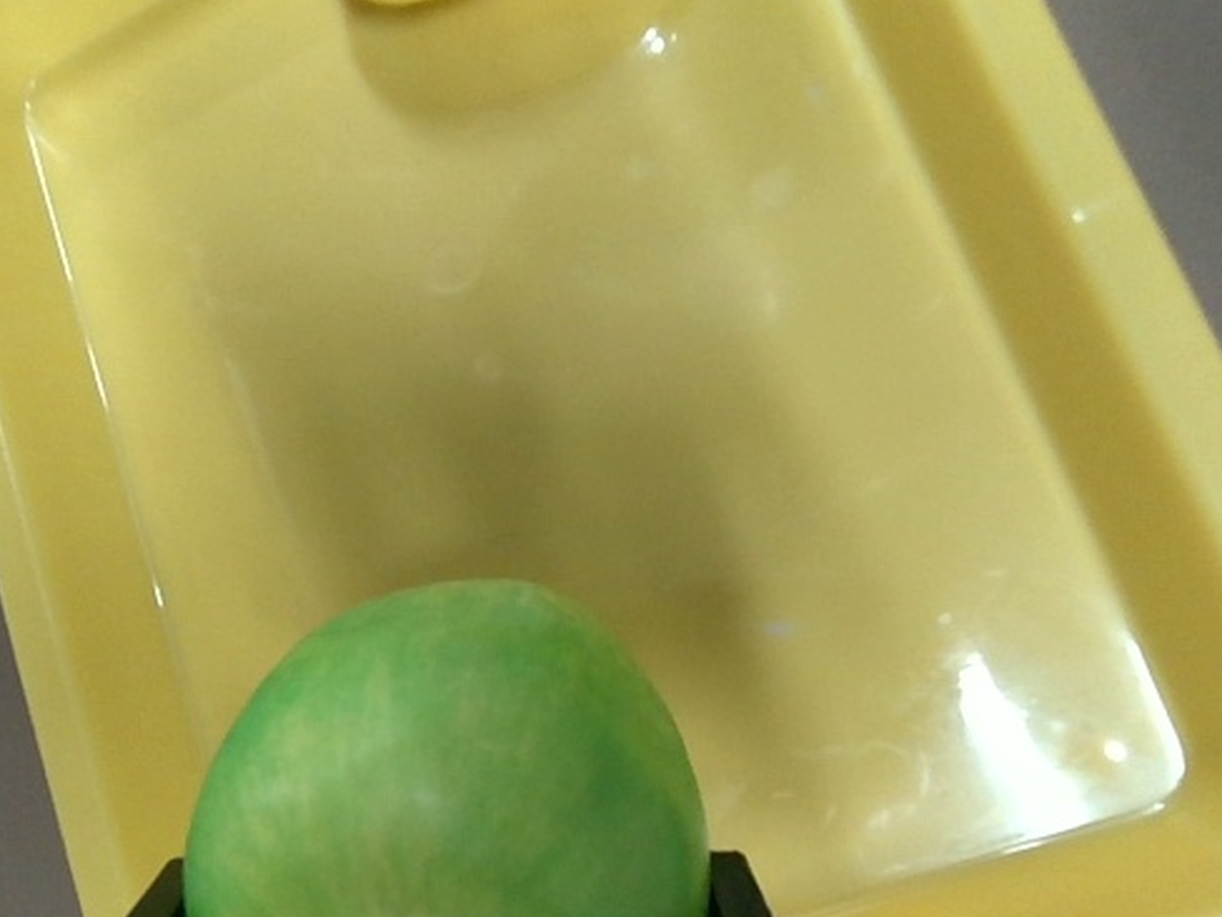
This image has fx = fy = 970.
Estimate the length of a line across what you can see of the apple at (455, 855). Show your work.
Physical span: about 7.0 cm
Edges: (186, 855), (709, 855)
Span in pixels = 709 - 186 = 523 px
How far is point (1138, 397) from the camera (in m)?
0.180
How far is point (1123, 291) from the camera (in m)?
0.177
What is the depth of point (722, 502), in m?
0.218
